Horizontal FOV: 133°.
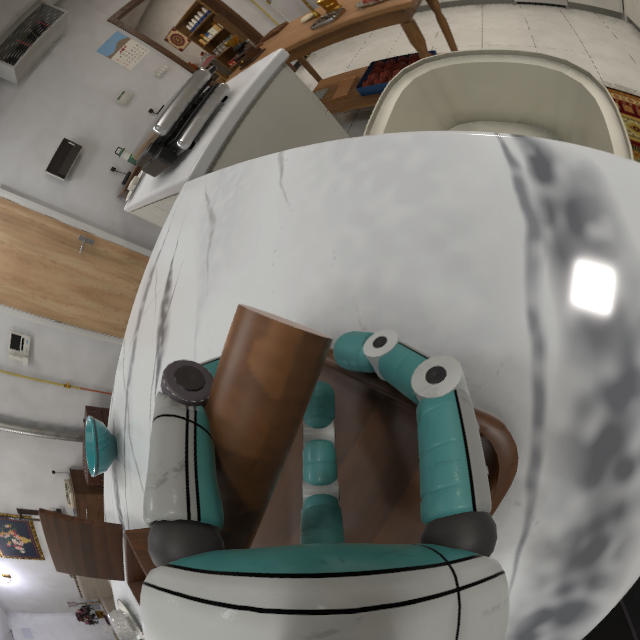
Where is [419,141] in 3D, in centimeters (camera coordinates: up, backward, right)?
(13.3, -16.6, 7.4)

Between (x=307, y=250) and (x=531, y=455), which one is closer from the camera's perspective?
(x=531, y=455)

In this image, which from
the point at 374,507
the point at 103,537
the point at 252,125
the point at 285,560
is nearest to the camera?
the point at 285,560

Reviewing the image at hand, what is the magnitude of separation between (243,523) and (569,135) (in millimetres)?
561

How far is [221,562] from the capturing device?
0.028 metres

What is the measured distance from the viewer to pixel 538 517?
77 mm

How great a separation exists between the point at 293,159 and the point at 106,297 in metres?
2.435

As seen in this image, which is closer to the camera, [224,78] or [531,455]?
[531,455]

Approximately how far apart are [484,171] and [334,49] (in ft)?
12.388

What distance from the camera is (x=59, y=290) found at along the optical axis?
151.7 cm

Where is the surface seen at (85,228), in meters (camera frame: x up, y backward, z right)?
(0.735, -1.558, -1.885)

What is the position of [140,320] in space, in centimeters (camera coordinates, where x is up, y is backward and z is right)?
(-0.1, -39.6, -30.3)

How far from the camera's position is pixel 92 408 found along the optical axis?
72.00 inches

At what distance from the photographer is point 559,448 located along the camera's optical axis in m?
0.083

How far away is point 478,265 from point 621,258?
0.287 ft

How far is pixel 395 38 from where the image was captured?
1.620m

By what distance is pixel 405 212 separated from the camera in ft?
0.528

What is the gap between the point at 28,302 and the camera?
1.305 m

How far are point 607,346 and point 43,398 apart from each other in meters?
3.118

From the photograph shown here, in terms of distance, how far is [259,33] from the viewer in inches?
75.08

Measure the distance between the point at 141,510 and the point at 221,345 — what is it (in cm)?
33.3

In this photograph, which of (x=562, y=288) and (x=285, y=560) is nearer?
(x=285, y=560)

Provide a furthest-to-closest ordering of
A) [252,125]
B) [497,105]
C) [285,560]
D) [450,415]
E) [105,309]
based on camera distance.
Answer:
1. [105,309]
2. [252,125]
3. [497,105]
4. [450,415]
5. [285,560]
